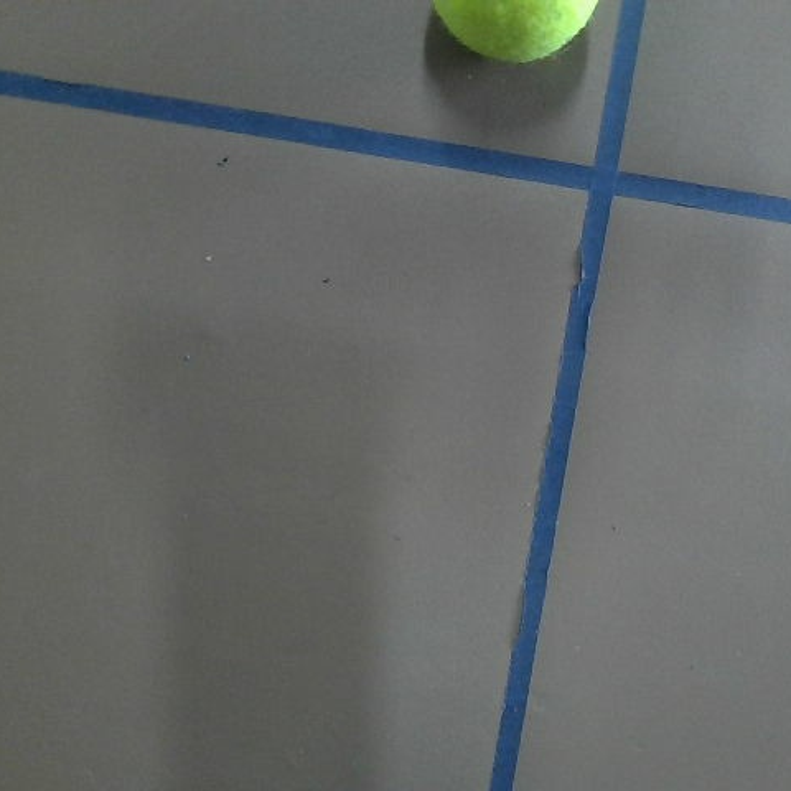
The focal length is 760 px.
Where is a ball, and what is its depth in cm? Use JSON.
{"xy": [516, 25], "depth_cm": 26.8}
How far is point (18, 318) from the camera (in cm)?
32.1
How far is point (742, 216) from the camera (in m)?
0.32
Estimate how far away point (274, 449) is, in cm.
32.7
